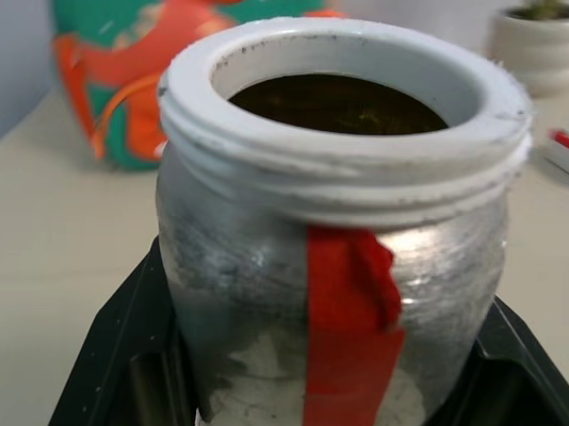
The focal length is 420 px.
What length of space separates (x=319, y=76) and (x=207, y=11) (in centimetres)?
33.3

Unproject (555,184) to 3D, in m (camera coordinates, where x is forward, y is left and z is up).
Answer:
(0.345, -0.219, 0.023)

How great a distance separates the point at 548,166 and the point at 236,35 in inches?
15.23

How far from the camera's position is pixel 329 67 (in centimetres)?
6.6

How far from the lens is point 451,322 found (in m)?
0.06

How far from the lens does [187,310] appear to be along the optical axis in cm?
5.9

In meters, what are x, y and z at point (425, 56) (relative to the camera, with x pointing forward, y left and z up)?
(0.062, -0.021, 0.023)

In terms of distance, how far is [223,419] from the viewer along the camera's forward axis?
0.07 meters

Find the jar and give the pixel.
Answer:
(335, 242)

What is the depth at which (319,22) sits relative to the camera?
0.07m

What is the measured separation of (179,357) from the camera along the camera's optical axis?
62 millimetres

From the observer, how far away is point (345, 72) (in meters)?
0.07

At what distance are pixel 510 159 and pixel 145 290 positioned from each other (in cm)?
5.6

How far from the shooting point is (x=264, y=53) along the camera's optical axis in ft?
0.21
